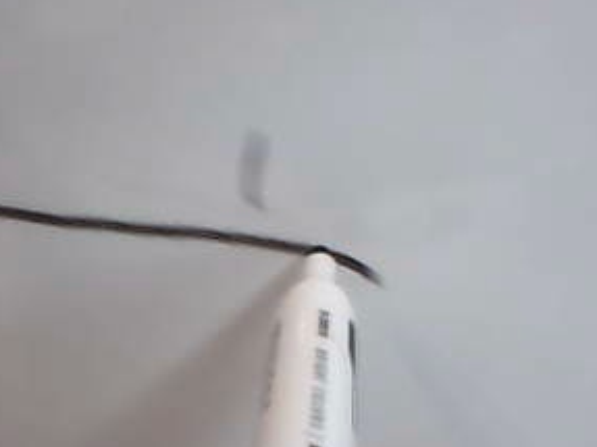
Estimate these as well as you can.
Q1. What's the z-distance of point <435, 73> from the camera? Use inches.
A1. About 7.3 inches

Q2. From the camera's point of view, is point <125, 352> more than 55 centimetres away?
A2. Nope

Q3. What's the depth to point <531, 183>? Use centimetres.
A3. About 18.4 centimetres

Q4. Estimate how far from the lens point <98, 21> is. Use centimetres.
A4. About 20.4 centimetres

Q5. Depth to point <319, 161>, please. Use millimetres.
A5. About 197 millimetres

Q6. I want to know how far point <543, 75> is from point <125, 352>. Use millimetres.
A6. About 116 millimetres

